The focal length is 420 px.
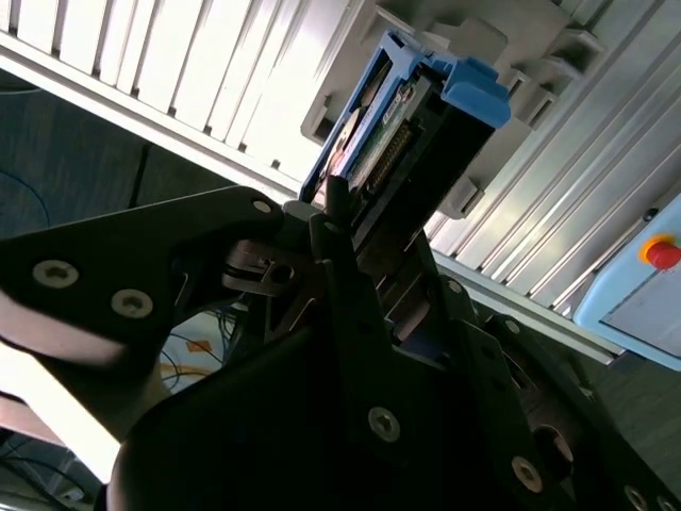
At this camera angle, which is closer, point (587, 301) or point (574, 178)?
point (574, 178)

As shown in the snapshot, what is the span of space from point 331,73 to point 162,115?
0.601 ft

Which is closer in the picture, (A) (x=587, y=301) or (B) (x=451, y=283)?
(B) (x=451, y=283)

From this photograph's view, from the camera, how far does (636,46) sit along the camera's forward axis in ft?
1.277

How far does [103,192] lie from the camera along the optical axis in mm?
1389

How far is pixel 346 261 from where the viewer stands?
10.5cm

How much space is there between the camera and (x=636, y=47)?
15.34 inches

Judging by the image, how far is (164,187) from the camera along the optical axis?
4.481 ft

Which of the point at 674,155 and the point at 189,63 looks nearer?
the point at 189,63

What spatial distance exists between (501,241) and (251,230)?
0.453 m

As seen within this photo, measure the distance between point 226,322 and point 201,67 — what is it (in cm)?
115.3

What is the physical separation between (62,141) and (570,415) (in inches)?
61.78

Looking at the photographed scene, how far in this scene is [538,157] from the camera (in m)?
0.446

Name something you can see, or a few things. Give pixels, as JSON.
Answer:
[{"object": "disk", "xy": [410, 118]}]

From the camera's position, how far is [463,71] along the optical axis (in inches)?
4.36

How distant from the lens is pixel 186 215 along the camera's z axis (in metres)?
0.095

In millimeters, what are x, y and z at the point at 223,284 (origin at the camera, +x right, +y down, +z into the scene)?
(-29, 8, 105)

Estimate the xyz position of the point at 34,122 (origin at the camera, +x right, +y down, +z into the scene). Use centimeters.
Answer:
(-93.8, -40.0, 128.1)
